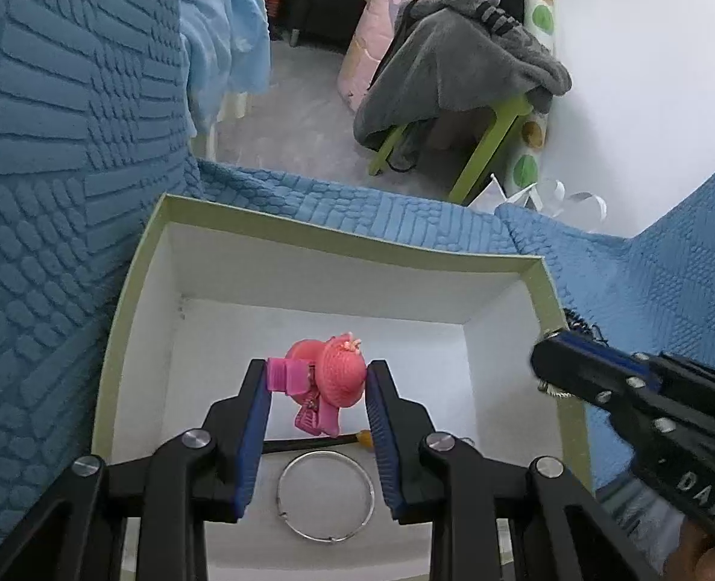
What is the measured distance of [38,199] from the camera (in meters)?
0.08

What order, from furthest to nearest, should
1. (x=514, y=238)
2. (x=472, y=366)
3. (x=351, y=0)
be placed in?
(x=351, y=0), (x=514, y=238), (x=472, y=366)

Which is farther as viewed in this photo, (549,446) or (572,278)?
(572,278)

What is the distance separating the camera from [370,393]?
0.11 metres

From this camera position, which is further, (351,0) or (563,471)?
(351,0)

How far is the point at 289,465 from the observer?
0.713ft

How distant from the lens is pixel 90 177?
4.65 inches

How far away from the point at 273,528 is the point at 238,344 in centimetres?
13.0

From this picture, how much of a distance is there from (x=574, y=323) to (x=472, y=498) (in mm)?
375

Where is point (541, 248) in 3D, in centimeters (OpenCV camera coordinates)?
(23.3, -5.1, 42.3)

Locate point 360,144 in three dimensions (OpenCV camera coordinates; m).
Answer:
(0.014, -0.411, 0.991)

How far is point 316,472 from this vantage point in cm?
22.3

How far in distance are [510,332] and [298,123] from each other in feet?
3.28

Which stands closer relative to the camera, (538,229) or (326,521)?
(326,521)

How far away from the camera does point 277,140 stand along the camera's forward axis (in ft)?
3.22

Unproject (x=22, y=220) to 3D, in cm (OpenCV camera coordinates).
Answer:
(-10.1, -2.1, 7.6)

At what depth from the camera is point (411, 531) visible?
0.22 metres

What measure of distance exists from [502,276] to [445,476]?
0.19 m

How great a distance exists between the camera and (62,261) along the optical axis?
10.3cm

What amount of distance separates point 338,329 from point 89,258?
0.616 ft

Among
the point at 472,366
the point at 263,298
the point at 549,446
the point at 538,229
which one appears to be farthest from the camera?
the point at 538,229

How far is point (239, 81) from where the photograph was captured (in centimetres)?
51.1

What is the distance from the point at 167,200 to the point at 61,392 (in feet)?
0.35
